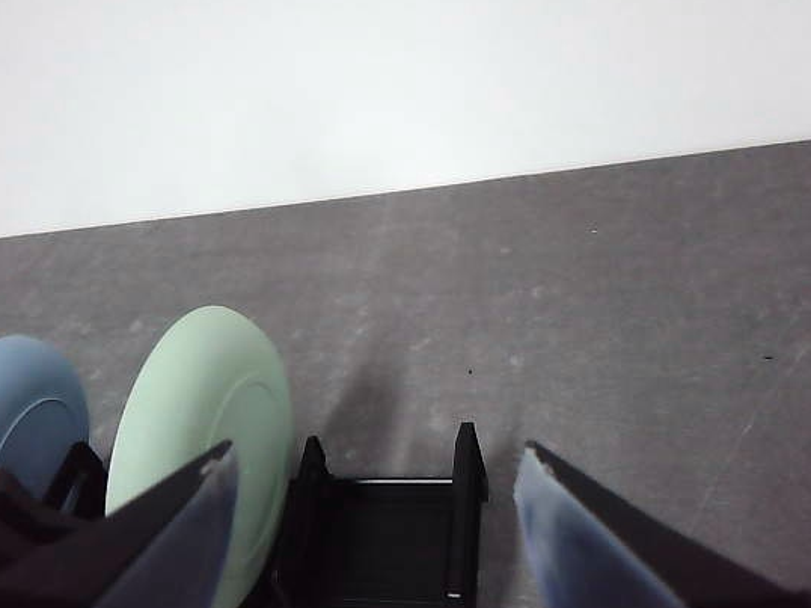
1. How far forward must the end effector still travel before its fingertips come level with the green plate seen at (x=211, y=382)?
211 millimetres
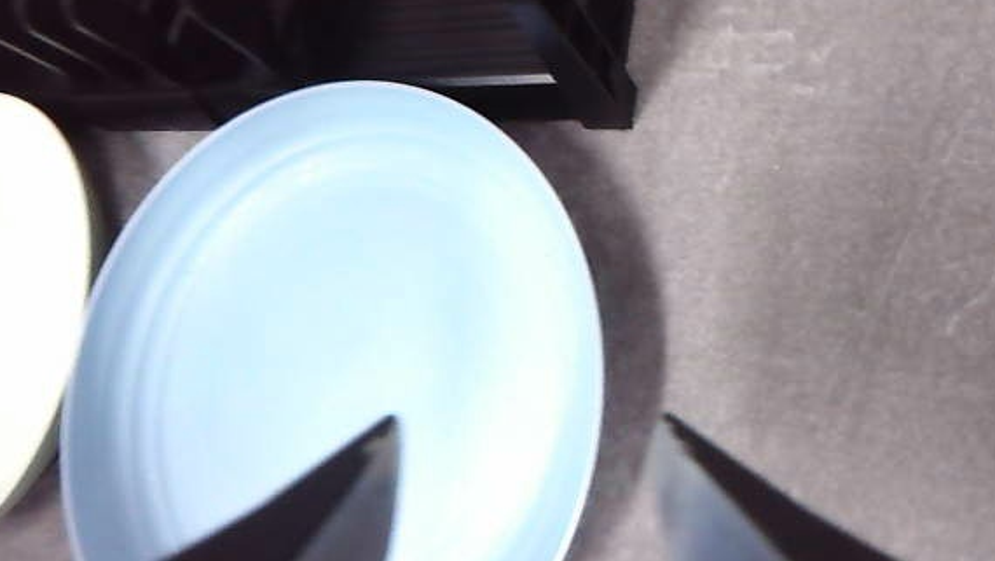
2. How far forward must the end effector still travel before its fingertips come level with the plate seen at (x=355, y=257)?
152 millimetres
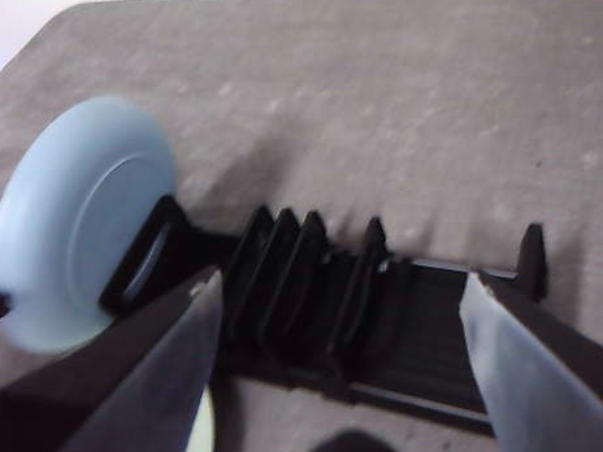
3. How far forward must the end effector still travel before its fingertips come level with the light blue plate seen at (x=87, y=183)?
248 millimetres
